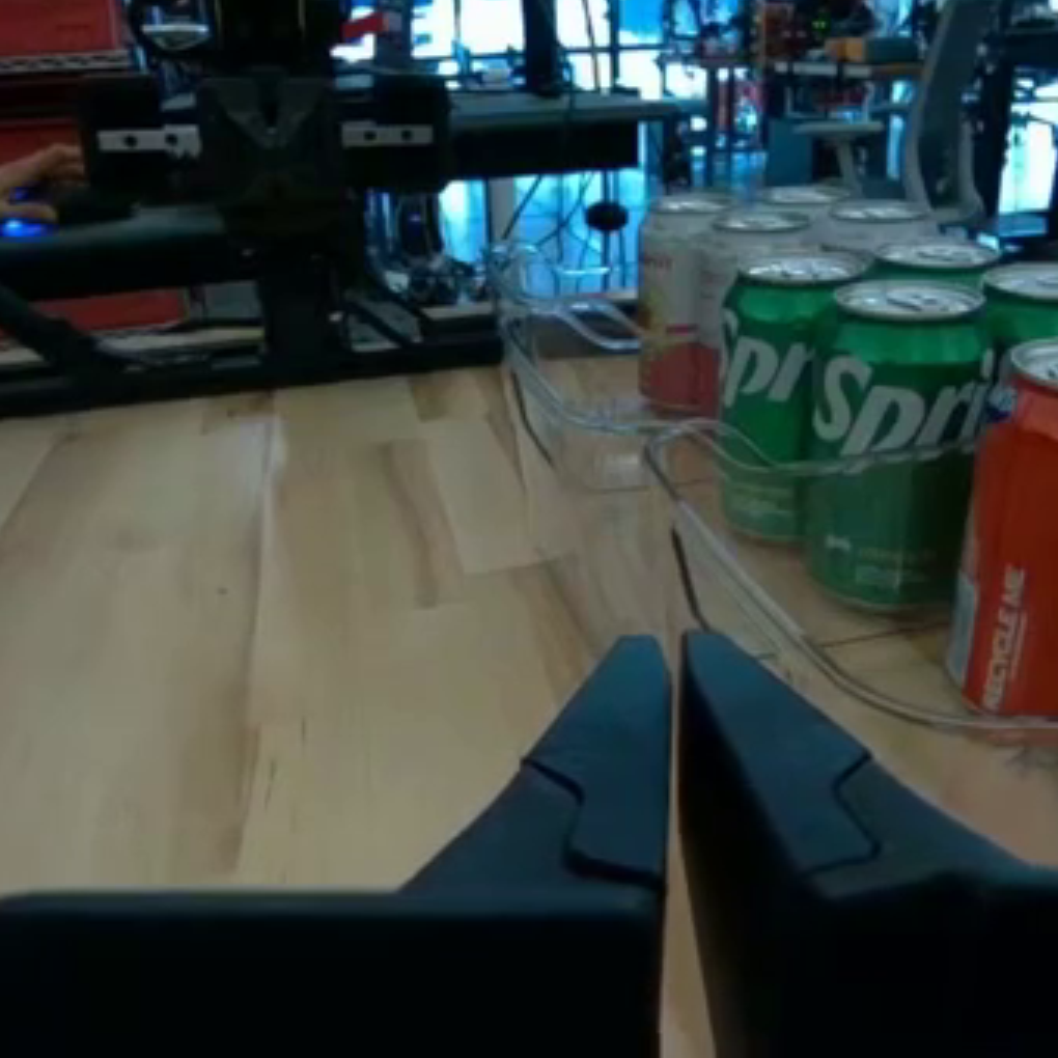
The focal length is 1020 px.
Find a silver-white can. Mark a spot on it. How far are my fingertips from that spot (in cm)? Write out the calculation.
Where the fingertips would meet: pixel (648, 678), depth ~ 10.9 cm
Silver-white can: pixel (866, 222), depth ~ 53.5 cm
Forward = object depth - fingertip depth = 53.5 - 10.9 = 42.6 cm
Right of the fingertips ~ 15.7 cm
Down from the fingertips ~ -16.8 cm
Straight-line distance = sqrt(forward**2 + right**2 + down**2) = sqrt(42.6**2 + 15.7**2 + (-16.8)**2) = 48.4 cm
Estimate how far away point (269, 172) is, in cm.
50.7
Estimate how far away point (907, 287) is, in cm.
39.2
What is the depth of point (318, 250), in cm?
70.5
